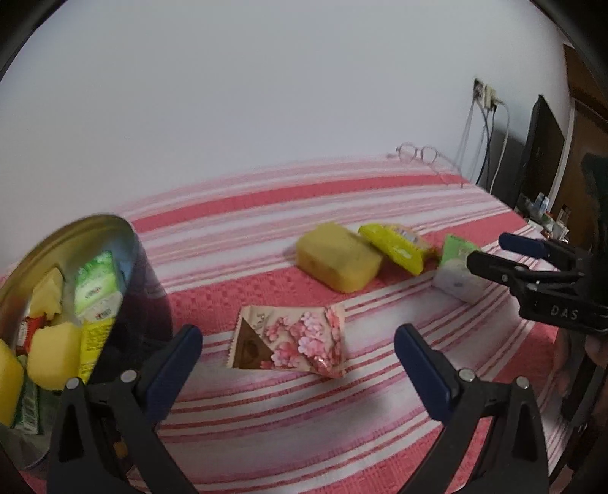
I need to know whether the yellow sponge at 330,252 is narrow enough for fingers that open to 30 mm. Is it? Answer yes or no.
no
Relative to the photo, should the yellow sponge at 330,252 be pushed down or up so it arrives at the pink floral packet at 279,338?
down
